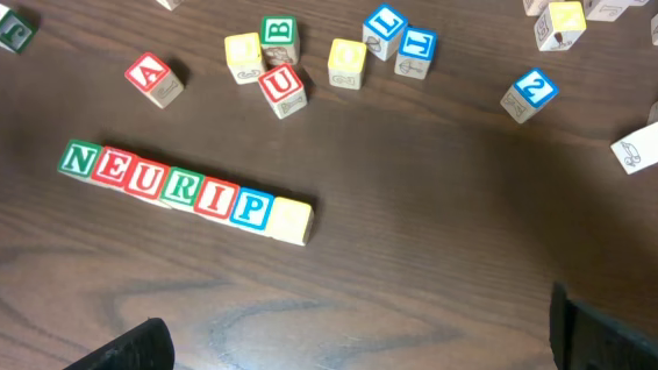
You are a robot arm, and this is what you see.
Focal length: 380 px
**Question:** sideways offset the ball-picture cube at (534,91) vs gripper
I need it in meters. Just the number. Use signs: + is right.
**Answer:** 0.154

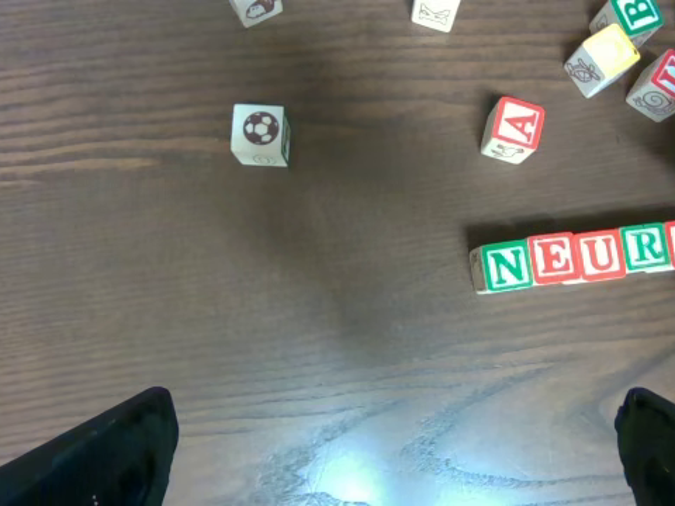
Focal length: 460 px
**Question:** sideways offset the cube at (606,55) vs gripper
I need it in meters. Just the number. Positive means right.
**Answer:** 0.138

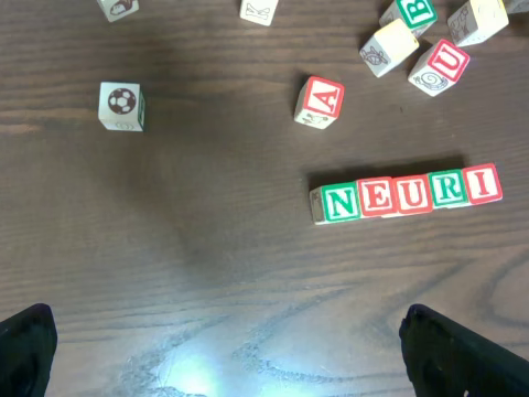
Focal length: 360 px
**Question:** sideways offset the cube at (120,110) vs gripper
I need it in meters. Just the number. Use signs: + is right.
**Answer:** -0.080

